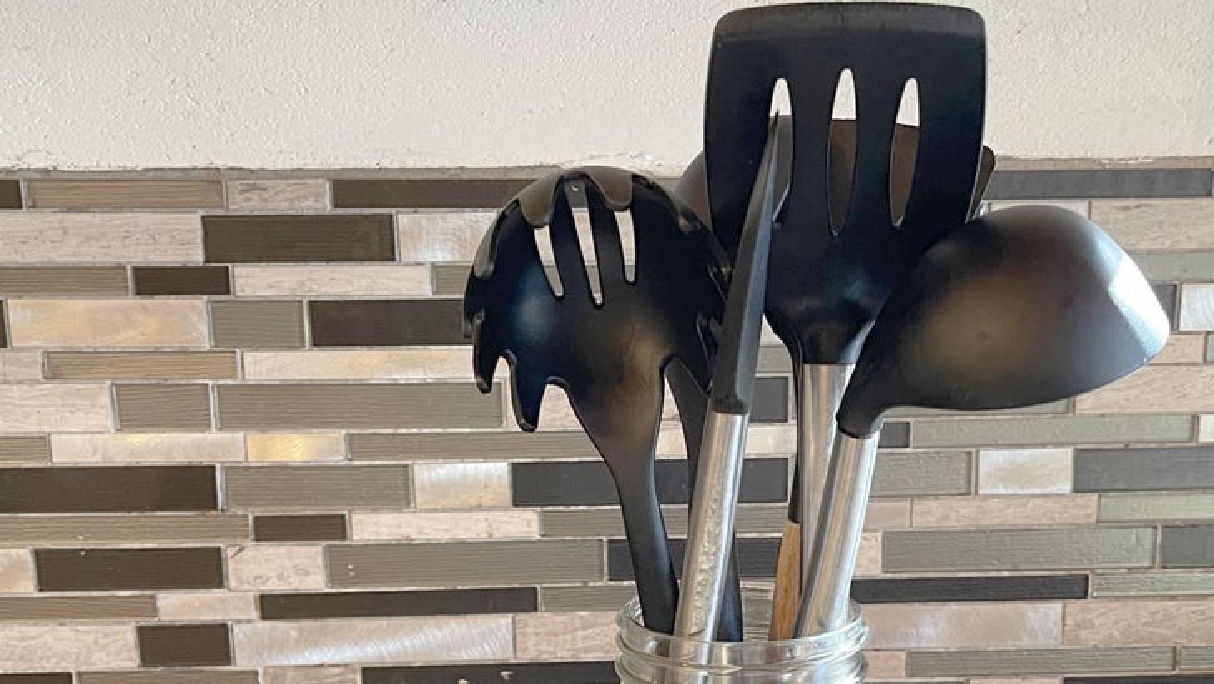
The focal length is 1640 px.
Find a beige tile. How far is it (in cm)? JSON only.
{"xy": [373, 639], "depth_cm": 69.2}
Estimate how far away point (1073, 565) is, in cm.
69.0
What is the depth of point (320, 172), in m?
0.650
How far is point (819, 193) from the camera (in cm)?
52.3
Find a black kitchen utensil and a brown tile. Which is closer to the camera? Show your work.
Black kitchen utensil: pixel (601, 332), depth: about 54.0 cm
Brown tile: pixel (360, 406), depth: about 67.1 cm
Compare the depths: 54.0 < 67.1
Closer to the camera: black kitchen utensil
